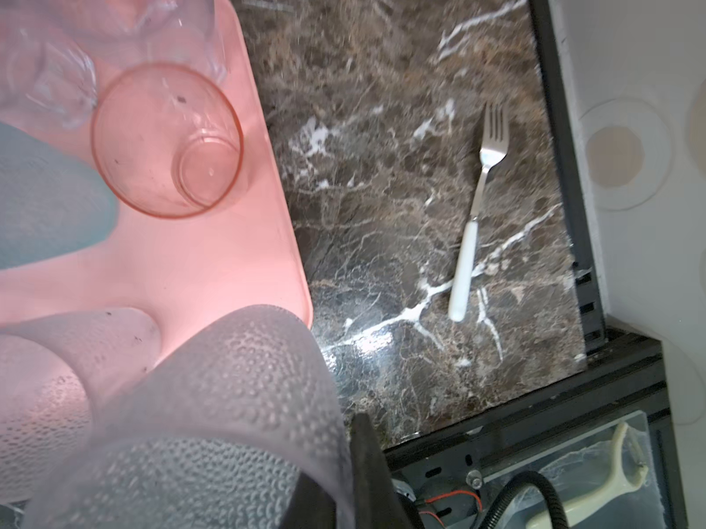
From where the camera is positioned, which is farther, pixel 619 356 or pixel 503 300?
pixel 619 356

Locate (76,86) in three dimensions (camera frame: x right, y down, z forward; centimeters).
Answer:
(-19.7, -11.9, 20.5)

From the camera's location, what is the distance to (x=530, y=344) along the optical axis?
0.290 meters

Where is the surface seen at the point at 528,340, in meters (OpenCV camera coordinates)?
(0.167, 0.067, 0.289)

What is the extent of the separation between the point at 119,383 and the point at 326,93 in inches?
9.19

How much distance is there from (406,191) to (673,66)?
0.767 feet

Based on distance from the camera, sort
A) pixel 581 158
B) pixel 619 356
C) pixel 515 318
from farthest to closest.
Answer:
1. pixel 581 158
2. pixel 619 356
3. pixel 515 318

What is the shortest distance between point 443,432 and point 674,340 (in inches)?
9.73

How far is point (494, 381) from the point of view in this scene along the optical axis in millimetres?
288

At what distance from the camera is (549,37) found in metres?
0.302

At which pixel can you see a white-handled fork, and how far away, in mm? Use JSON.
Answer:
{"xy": [478, 196], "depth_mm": 263}

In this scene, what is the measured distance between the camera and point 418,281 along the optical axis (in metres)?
0.265

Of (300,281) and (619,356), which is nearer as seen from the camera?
(300,281)

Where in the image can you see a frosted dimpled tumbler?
(219, 412)

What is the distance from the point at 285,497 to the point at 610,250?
395mm

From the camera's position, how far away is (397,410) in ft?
0.898

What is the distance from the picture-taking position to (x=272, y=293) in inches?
9.48

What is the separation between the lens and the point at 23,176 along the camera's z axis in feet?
0.433

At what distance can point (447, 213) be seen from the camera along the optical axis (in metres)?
0.264
